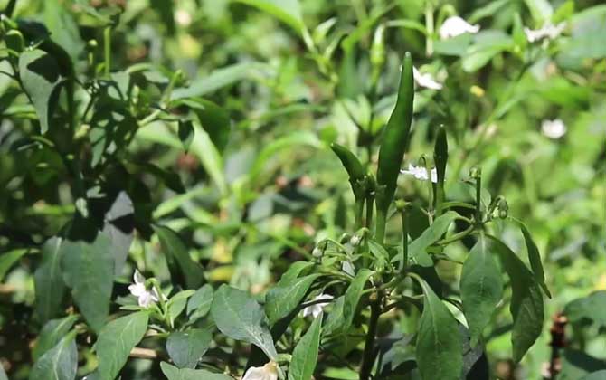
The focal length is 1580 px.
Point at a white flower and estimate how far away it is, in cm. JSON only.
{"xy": [544, 32], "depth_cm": 85.2}
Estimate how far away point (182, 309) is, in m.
0.676
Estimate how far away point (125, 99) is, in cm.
73.9
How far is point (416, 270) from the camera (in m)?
0.617
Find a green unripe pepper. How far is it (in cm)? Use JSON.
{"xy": [394, 144], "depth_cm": 62.4}
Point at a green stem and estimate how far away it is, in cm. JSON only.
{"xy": [404, 242], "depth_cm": 60.0}
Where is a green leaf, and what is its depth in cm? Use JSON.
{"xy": [522, 301], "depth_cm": 60.4}
